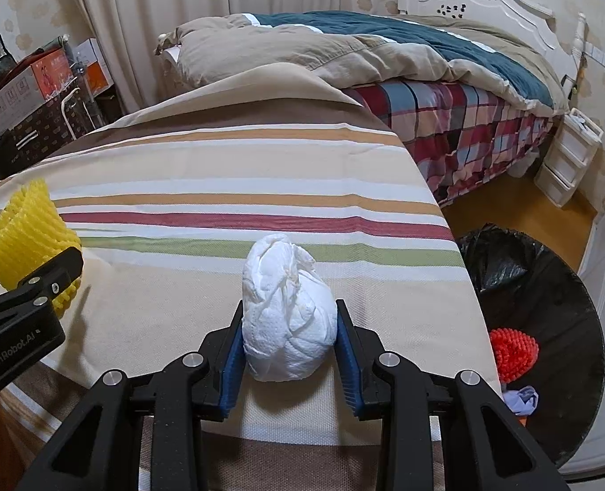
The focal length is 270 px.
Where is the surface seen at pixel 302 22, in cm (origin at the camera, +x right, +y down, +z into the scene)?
(1.0, -74.6, 69.0)

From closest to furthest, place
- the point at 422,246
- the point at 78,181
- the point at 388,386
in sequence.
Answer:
the point at 388,386 → the point at 422,246 → the point at 78,181

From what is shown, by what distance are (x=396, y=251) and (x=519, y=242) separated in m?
0.23

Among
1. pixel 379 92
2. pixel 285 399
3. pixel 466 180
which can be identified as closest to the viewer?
pixel 285 399

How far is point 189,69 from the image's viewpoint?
412mm

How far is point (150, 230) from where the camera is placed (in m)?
0.16

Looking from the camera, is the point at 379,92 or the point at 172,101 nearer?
the point at 172,101

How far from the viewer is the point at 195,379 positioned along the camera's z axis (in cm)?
6.9

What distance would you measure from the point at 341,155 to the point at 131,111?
186.5 cm

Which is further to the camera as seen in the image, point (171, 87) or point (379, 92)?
point (171, 87)

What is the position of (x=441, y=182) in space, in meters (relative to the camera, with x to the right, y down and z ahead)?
(0.355, -0.159, 0.620)

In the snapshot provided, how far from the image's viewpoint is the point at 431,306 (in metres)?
0.13

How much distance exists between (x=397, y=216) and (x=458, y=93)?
51.4cm

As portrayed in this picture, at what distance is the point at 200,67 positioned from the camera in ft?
1.25

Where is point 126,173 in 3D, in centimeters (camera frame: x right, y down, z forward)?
(-16.0, -6.5, 20.6)

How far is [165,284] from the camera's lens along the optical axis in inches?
5.41

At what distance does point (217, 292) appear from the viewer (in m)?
0.14

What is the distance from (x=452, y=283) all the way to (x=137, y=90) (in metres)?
1.99

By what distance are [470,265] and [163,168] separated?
31.5 cm

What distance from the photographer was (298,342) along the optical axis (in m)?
0.09

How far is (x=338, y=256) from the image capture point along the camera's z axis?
0.15 m

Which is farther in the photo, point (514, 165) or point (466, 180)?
point (514, 165)

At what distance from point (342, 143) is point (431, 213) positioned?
0.10 m
